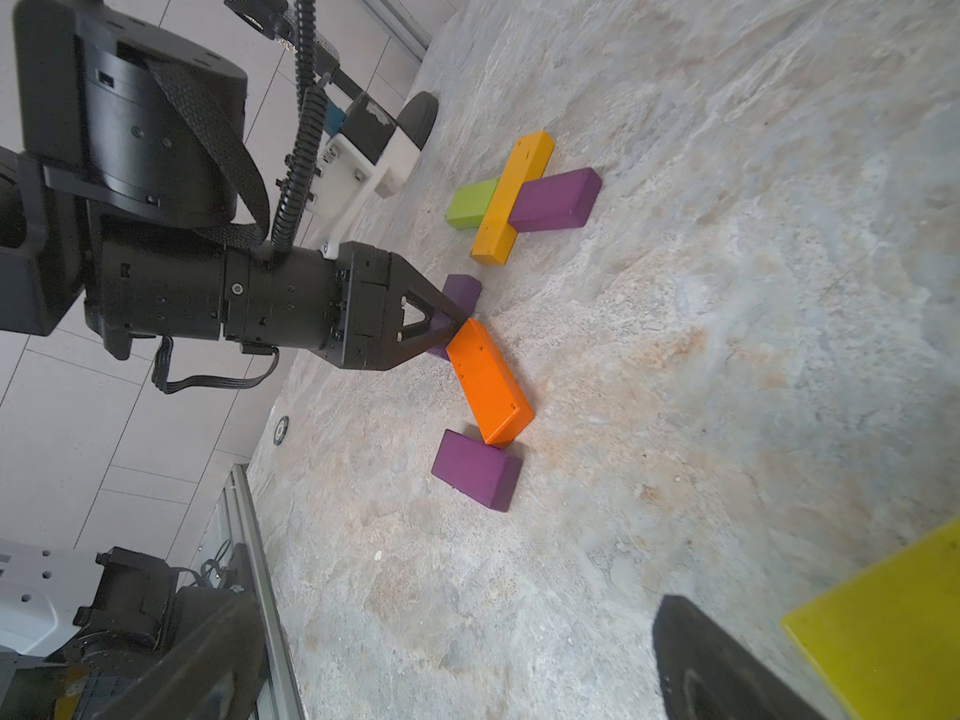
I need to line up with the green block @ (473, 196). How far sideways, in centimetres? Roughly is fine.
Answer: 1 centimetre to the right
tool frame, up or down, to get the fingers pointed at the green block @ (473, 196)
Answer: up
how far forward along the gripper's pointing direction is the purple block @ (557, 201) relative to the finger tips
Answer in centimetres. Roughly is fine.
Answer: 21 centimetres
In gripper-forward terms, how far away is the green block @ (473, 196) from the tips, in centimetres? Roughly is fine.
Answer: 31 centimetres
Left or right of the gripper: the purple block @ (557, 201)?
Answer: right
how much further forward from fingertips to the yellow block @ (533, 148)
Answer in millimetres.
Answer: 272 millimetres
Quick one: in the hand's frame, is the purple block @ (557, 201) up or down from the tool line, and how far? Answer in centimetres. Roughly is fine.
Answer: 7 centimetres up
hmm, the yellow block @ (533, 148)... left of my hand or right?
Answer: right
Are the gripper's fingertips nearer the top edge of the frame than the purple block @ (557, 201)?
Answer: no
